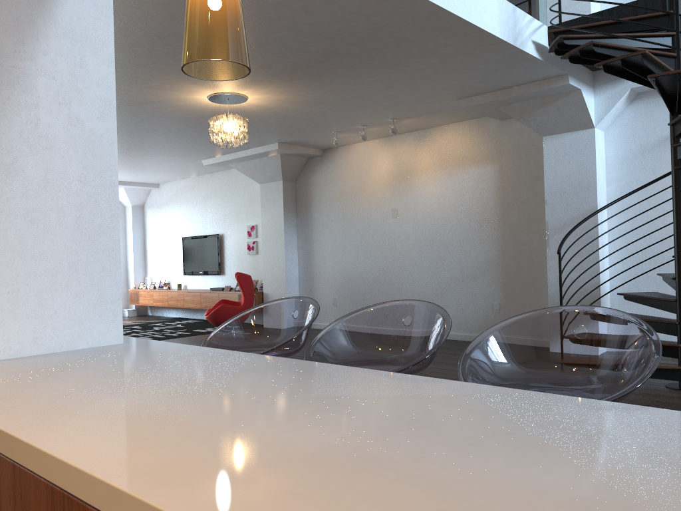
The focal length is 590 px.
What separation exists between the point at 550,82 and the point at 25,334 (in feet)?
18.5

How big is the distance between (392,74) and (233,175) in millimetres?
6191

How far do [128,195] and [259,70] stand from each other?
8.68m

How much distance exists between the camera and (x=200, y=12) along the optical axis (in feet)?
4.02

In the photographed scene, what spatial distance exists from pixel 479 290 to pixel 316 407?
6901mm

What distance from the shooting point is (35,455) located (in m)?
1.07

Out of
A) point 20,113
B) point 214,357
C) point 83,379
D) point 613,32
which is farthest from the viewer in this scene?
point 613,32

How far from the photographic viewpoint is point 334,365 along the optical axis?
178 cm

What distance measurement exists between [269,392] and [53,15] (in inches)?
69.5

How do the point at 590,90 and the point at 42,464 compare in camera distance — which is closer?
the point at 42,464

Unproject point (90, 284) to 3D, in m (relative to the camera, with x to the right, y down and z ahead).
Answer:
(-1.00, 0.11, 2.34)

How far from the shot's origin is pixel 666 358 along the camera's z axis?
6.27m

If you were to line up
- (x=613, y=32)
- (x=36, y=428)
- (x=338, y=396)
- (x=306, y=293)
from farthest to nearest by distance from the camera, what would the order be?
(x=306, y=293) > (x=613, y=32) > (x=338, y=396) > (x=36, y=428)

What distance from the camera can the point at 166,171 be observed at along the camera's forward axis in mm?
11552

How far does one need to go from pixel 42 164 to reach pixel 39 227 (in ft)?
0.79

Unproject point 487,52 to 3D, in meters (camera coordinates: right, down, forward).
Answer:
(1.33, -1.83, 5.31)

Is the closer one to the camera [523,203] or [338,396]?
[338,396]

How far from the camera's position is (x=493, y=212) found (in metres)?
7.75

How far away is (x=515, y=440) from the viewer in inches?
40.0

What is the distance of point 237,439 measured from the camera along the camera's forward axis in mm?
1072

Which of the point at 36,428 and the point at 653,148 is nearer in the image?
the point at 36,428

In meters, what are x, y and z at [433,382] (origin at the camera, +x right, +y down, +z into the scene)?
(0.24, 0.32, 1.50)

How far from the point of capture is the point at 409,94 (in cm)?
662
